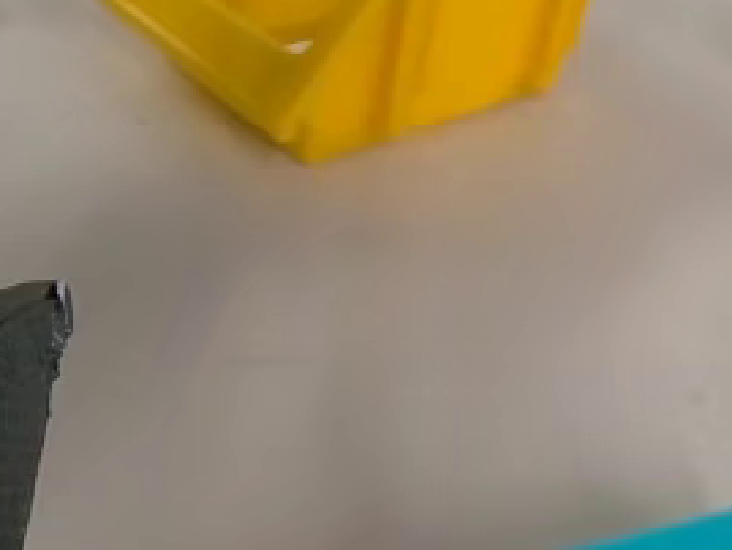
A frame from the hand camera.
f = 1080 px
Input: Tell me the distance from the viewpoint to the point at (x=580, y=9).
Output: 44.7cm.
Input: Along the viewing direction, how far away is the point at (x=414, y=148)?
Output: 46.0cm.
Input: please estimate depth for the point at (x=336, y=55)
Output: 37.1cm.
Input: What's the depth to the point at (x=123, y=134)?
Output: 43.8cm.
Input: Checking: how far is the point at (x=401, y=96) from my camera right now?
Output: 40.8cm.
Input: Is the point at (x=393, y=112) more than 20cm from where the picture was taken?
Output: Yes.
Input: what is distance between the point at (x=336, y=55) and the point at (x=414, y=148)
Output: 9.7cm.
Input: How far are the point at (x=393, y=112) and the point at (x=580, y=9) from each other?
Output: 10.0cm.
